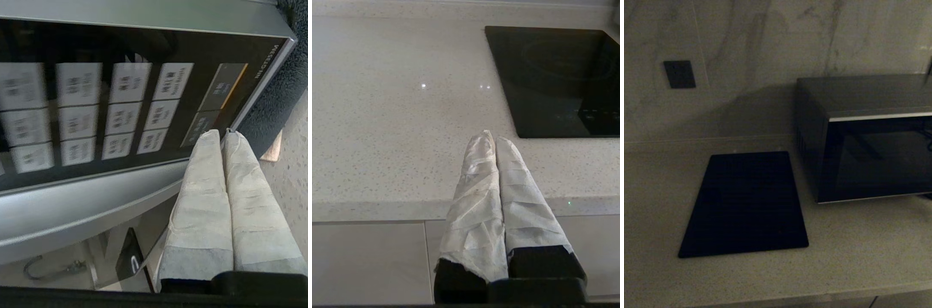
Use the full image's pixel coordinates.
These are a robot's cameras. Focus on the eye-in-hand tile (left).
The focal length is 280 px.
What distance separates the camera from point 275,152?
182mm

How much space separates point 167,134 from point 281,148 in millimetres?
82

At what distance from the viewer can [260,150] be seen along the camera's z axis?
18.7cm

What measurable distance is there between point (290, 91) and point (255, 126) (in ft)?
0.10

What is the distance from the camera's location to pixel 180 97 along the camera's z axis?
132 mm

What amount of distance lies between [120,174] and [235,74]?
0.277 ft

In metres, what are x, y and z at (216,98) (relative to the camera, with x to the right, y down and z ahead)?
(0.033, -0.029, 0.143)

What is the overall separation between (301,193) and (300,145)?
3.2 cm

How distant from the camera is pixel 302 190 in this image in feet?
0.54

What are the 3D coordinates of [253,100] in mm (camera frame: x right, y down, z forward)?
(58, -31, 155)

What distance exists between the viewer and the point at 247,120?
167 millimetres

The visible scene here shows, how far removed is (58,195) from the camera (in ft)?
0.49

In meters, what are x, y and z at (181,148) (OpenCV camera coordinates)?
(0.017, -0.003, 0.168)

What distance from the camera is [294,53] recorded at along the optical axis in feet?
0.45

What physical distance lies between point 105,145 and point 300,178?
0.398 ft

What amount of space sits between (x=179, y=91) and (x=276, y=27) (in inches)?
2.18

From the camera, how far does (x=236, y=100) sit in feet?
0.49

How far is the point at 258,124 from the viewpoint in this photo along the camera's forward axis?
6.71 inches
